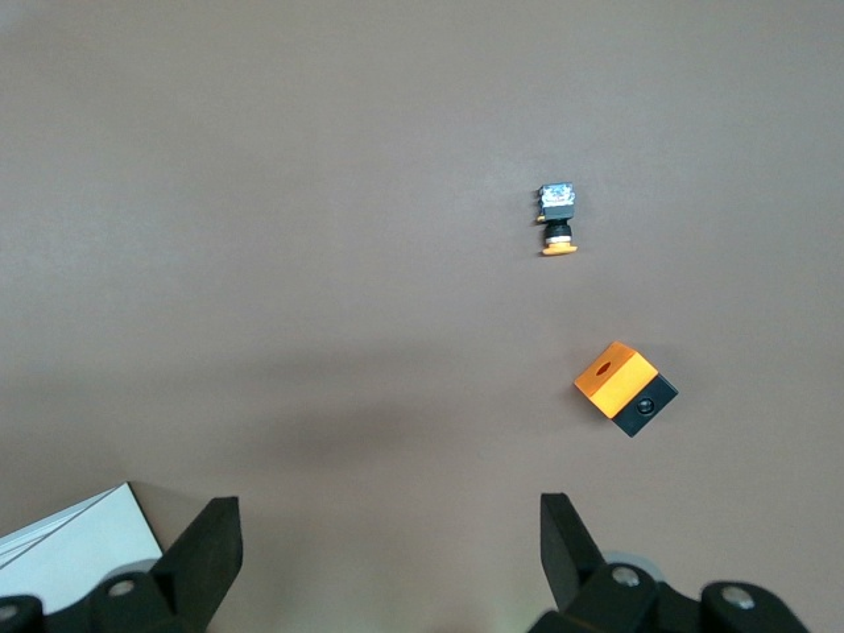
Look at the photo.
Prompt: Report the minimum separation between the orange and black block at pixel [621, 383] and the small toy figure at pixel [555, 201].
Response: ~11.4 centimeters

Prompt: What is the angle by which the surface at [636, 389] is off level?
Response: ~2°

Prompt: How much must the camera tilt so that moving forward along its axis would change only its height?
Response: ~8°

